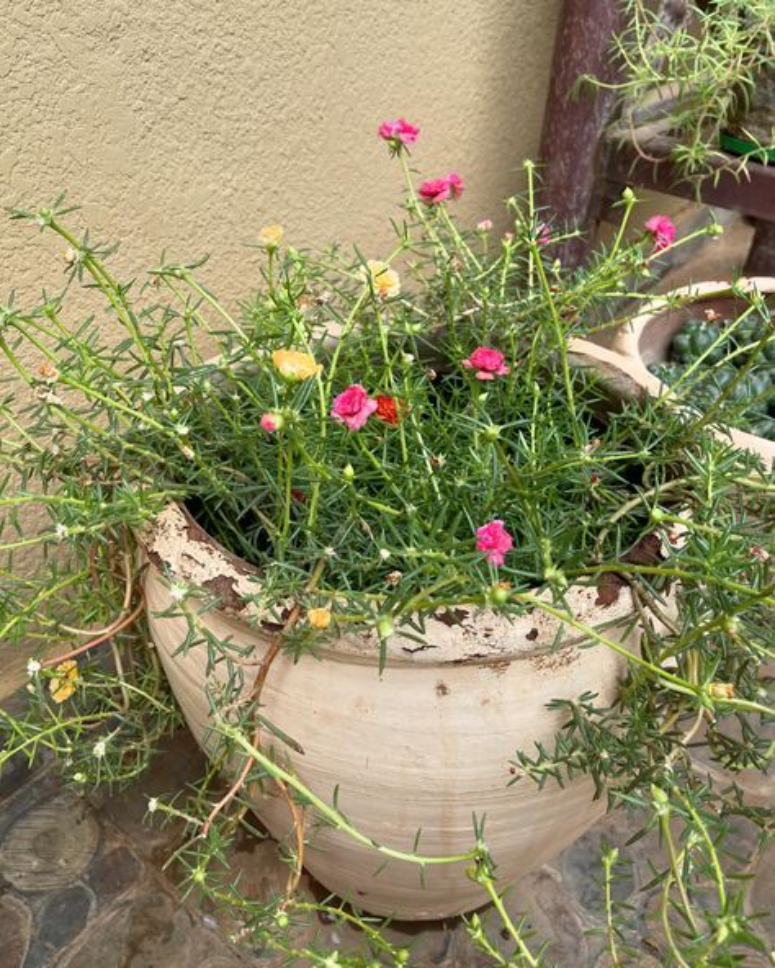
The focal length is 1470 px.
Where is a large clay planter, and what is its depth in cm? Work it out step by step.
Pixel: (403, 726)
Edge pixels: (147, 609), (599, 810)
Span in pixels = sqrt((599 - 147)^2 + (810 - 609)^2) = 495 px
Actual span: about 36.0 cm
Distance from the camera = focal length * actual span / span in pixels = 1470 * 36.0 / 495 = 106.9 cm
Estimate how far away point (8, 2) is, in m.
1.256
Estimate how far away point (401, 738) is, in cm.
106.6
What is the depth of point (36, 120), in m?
1.325
